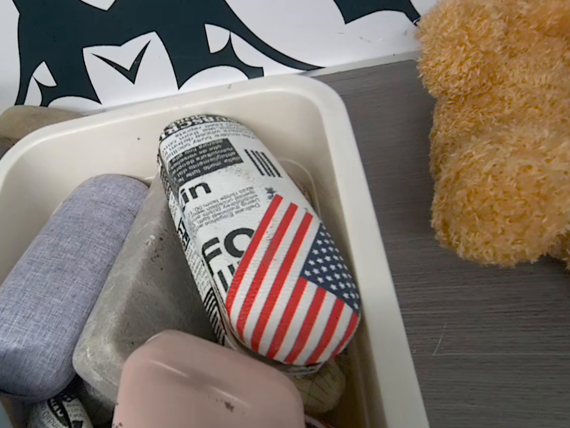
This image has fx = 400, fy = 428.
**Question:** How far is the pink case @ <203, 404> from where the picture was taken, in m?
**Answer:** Approx. 0.131 m

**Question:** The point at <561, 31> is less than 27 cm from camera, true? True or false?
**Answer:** False

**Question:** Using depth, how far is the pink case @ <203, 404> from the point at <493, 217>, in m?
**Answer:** Approx. 0.181 m

